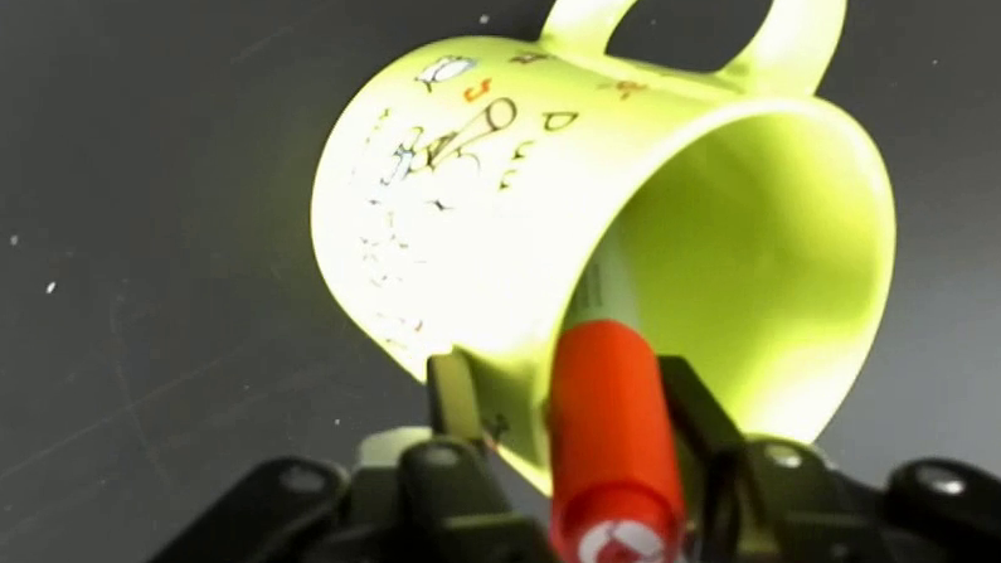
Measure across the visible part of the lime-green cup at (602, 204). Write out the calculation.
True size ≈ 12.4 cm
Edge pixels: (318, 268), (874, 143)
Size in pixels = √((874 − 318)² + (268 − 143)²) = 570 px
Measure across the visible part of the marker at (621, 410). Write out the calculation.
True size ≈ 1.9 cm
Edge pixels: (547, 412), (666, 409)
Size in pixels = √((666 − 547)² + (412 − 409)²) = 119 px
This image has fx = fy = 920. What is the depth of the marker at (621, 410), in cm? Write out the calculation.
Depth = focal length × true size ÷ size in pixels = 920 × 1.9 ÷ 119 = 14.7 cm
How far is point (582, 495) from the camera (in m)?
0.138
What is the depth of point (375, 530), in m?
0.119
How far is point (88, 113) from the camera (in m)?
0.197
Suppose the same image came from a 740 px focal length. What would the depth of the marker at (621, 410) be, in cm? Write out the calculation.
Depth = focal length × true size ÷ size in pixels = 740 × 1.9 ÷ 119 = 11.8 cm
